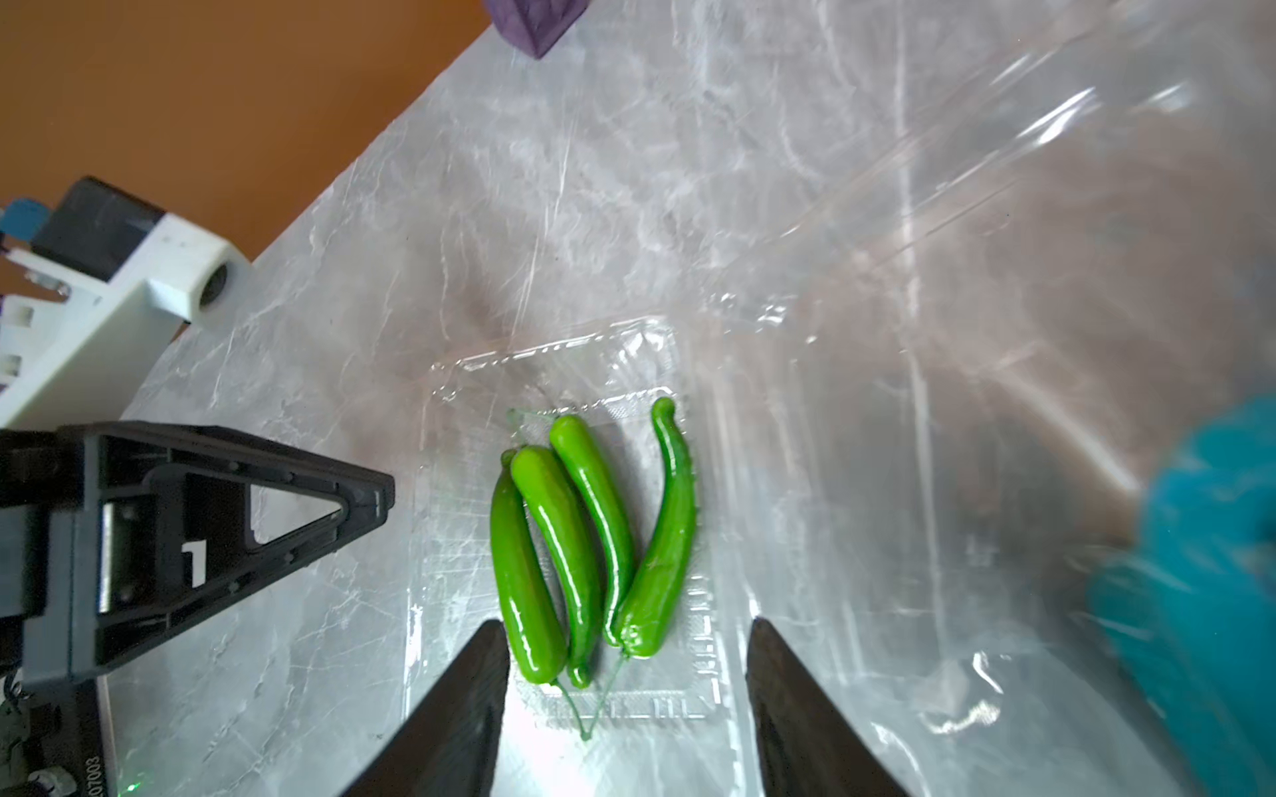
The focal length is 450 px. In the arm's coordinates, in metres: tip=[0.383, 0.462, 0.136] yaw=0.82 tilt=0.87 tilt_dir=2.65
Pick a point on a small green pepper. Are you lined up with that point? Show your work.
Small green pepper: pixel (644, 616)
Going straight down, the gripper lands at: (702, 609)
Error right in the picture: about -0.021 m
Error up in the picture: about -0.002 m
Picture right, in the arm's axes = (cos(yaw), sin(yaw)) = (cos(0.82), sin(0.82)) = (0.682, 0.731)
Picture up, in the arm's axes = (-sin(yaw), cos(yaw)) = (-0.731, 0.682)
Move = error right * picture right + error up * picture up = -0.021 * (0.682, 0.731) + (-0.002) * (-0.731, 0.682) = (-0.013, -0.017) m
New position = tip + move = (0.383, 0.462) + (-0.013, -0.017) = (0.370, 0.445) m
Distance to move = sqrt((-0.013)^2 + (-0.017)^2) = 0.021 m
Lined up (within 0.02 m)? 0.021 >= 0.02, so no
